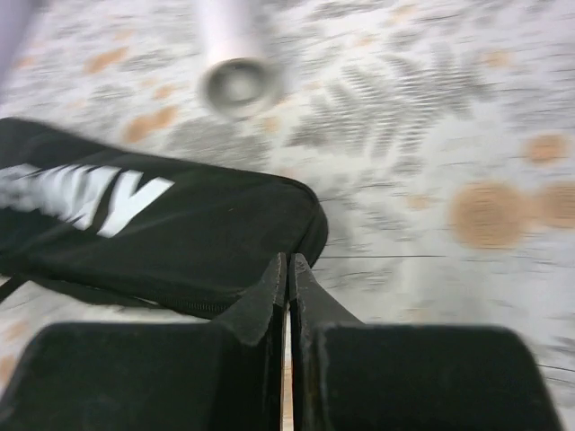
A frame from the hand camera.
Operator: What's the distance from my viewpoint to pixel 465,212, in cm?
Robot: 22.6 centimetres.
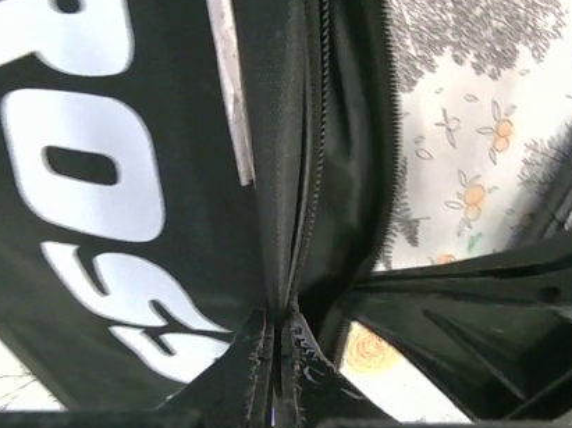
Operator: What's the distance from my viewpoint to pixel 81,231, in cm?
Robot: 21.2 centimetres.
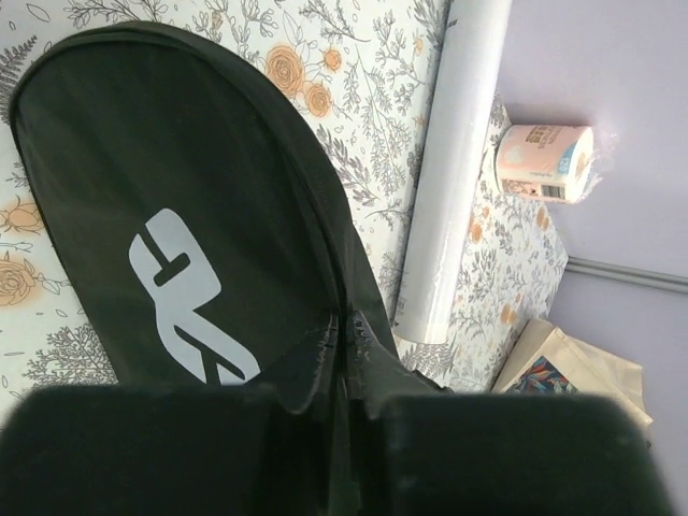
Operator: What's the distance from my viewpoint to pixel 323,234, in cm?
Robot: 14.4 centimetres.
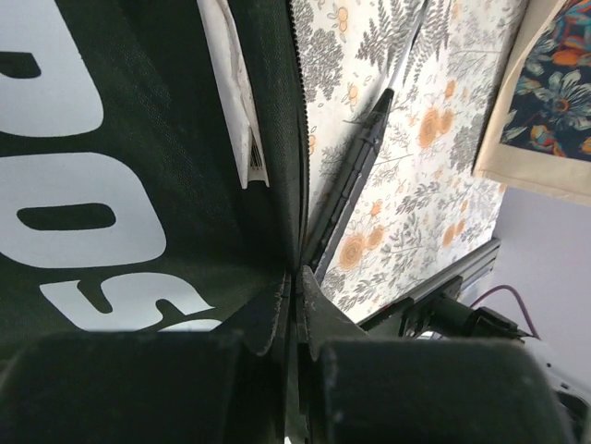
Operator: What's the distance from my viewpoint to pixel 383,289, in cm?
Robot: 47.3 centimetres.
